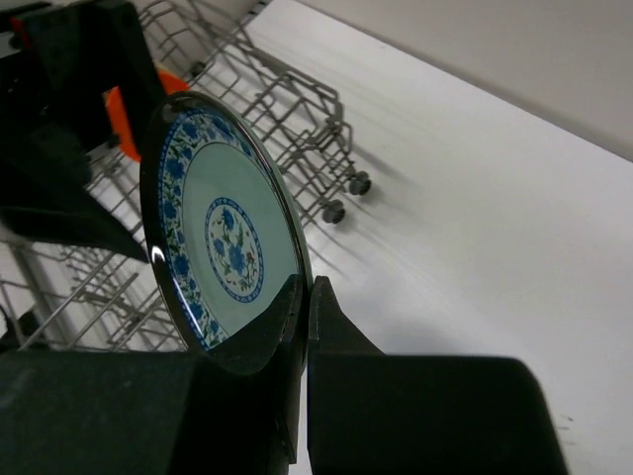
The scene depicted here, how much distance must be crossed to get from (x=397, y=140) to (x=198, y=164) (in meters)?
0.428

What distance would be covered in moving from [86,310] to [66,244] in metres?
0.493

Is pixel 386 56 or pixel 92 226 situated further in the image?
pixel 386 56

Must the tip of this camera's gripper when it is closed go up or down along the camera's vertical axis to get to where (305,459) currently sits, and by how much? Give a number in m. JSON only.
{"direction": "down", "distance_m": 0.026}

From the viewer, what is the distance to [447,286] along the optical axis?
47.5cm

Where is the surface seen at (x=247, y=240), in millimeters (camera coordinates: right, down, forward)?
(-36, 3, 183)

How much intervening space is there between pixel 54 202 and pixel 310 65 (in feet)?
1.862

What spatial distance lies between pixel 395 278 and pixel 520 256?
0.498ft

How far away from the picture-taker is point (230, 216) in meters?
0.189

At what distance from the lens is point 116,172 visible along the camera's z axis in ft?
2.402

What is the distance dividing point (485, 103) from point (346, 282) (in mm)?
320

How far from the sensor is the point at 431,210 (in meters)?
0.517

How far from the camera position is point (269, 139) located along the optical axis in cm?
64.6

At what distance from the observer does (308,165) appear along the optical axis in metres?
0.599

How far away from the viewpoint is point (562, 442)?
15.19 inches

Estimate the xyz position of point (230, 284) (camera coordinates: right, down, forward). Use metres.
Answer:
(-0.050, 0.026, 0.206)

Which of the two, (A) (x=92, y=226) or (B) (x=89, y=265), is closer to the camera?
(A) (x=92, y=226)

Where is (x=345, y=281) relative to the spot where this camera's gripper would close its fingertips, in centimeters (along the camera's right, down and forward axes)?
(3.3, 4.3, 36.9)

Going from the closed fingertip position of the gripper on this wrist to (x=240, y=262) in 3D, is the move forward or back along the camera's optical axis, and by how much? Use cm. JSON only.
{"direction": "forward", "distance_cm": 4.4}

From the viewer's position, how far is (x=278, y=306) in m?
0.107

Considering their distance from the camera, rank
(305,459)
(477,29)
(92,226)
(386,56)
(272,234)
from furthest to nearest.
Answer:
1. (386,56)
2. (477,29)
3. (92,226)
4. (272,234)
5. (305,459)

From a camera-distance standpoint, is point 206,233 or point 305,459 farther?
point 206,233

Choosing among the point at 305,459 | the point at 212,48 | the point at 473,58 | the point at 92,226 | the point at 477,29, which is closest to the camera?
the point at 305,459

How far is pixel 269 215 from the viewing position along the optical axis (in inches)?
6.37

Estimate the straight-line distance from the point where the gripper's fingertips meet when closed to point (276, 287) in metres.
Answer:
0.028

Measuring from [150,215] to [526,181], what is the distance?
1.465 ft

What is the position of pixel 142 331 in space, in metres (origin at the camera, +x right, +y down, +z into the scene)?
(-0.267, 0.141, 0.565)
